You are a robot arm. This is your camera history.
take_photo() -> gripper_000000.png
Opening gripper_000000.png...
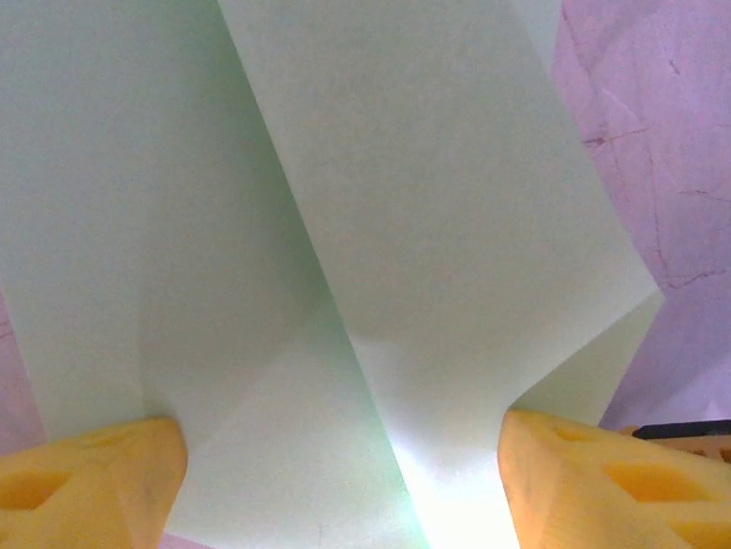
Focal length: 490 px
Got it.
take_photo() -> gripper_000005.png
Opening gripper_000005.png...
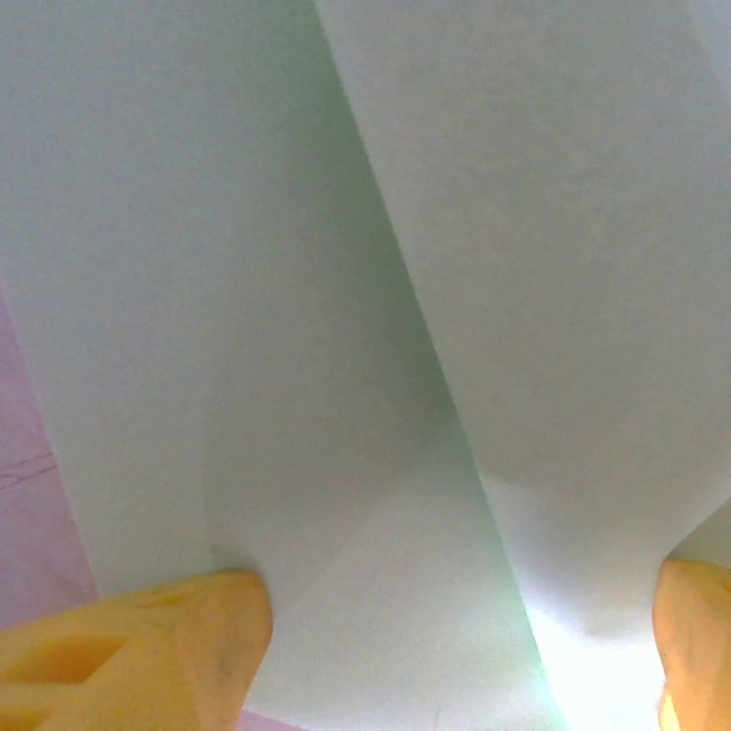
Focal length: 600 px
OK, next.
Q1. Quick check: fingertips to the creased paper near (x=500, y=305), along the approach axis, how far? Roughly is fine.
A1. 0.01 m

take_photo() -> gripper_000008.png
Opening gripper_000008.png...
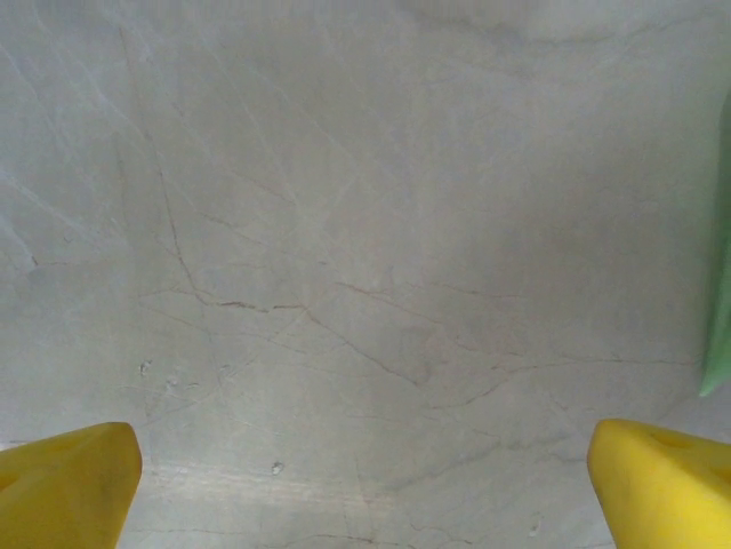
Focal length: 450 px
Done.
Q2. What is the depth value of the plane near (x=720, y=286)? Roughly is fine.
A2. 0.25 m

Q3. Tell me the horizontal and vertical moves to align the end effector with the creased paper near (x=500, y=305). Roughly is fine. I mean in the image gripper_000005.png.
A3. right 0.01 m, up 0.04 m

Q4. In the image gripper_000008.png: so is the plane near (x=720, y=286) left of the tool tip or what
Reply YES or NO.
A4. NO

